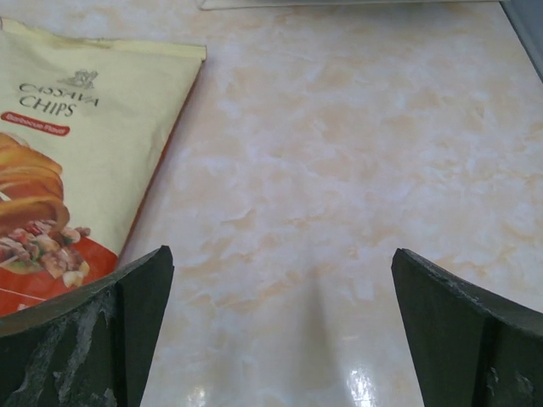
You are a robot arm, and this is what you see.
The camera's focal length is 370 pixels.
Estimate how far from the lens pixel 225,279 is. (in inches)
The estimated depth of pixel 225,279 from the camera is 10.1 inches.
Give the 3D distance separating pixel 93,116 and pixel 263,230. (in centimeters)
Taking depth into account, pixel 93,116 and pixel 263,230 are 15.7 centimeters apart.
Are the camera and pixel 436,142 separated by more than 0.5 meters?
No.
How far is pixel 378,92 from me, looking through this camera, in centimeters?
Pixel 378,92 appears at a camera distance of 33.0 centimeters.
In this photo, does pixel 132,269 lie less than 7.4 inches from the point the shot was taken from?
Yes.
